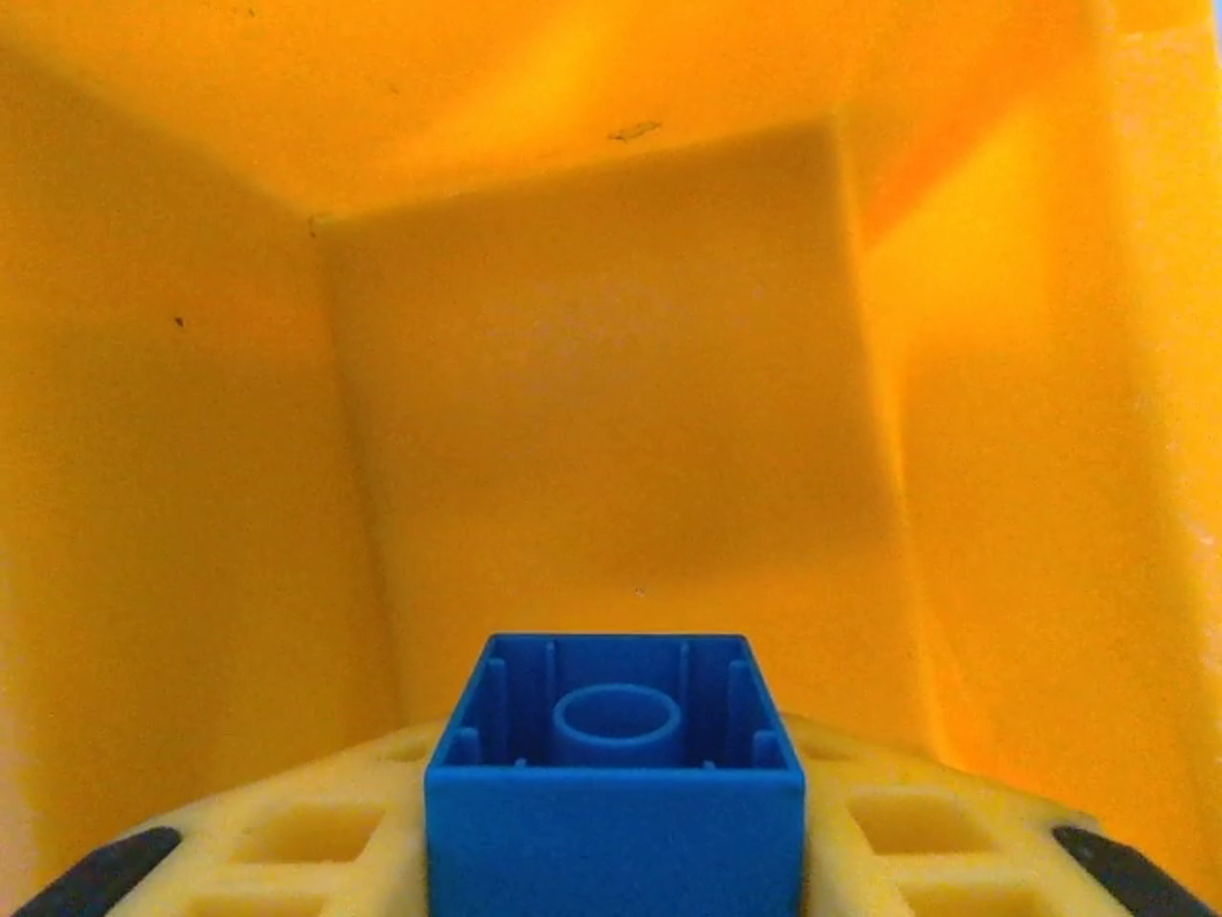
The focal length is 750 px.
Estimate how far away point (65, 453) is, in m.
0.078
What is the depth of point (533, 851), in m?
0.063
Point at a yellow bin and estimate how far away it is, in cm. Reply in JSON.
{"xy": [791, 323], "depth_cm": 13.4}
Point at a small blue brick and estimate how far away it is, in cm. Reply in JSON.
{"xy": [613, 774], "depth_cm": 6.3}
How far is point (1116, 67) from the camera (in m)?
0.068
